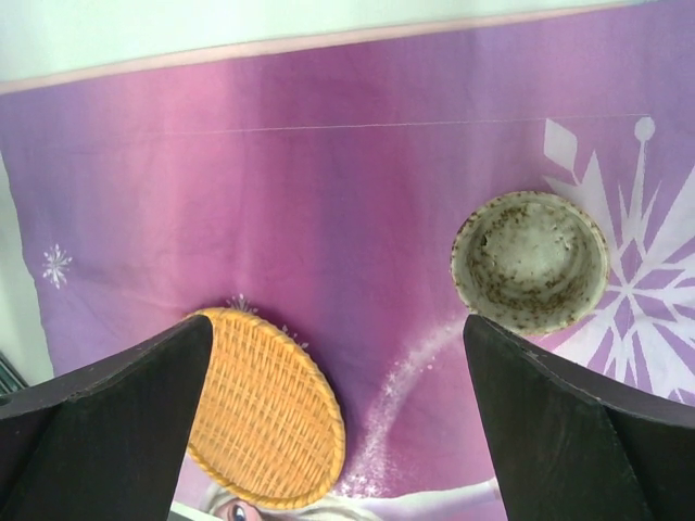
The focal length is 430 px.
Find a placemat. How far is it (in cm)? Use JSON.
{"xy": [327, 185], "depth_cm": 27.6}
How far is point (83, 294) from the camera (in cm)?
41.1
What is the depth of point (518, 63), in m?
0.215
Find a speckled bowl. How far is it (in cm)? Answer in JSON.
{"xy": [531, 262], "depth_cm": 23.5}
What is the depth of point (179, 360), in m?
0.119
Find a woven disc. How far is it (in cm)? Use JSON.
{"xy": [262, 407], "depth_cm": 34.8}
